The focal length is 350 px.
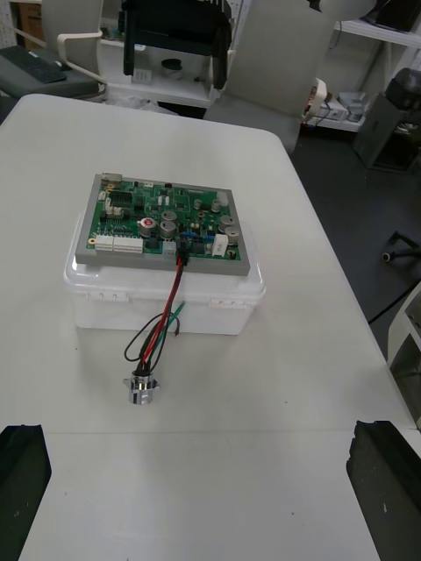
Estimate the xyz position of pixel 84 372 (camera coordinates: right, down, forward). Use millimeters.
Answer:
(-151, 116, 422)

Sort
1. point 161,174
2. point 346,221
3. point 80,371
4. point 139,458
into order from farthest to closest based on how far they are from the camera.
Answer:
point 346,221, point 161,174, point 80,371, point 139,458

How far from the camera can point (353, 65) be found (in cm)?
269.6

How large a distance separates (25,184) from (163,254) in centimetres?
42.2

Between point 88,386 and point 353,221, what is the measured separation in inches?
77.54

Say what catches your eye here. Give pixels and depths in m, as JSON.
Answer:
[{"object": "round metal socket", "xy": [139, 389], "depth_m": 0.392}]

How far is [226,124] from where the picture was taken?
3.391 ft

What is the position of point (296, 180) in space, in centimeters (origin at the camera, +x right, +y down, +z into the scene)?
(23.1, -25.6, 88.7)

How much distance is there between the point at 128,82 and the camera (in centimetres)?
231.2

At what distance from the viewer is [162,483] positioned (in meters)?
0.358

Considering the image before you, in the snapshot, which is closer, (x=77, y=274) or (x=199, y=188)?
(x=77, y=274)

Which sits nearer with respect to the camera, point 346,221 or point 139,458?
point 139,458

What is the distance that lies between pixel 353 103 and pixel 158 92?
4.833 ft

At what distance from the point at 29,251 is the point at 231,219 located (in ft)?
1.072

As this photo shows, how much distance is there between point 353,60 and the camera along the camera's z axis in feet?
8.760

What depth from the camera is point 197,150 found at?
881 mm

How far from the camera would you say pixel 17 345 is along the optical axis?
427mm

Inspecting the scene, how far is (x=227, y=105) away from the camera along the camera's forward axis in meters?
1.831
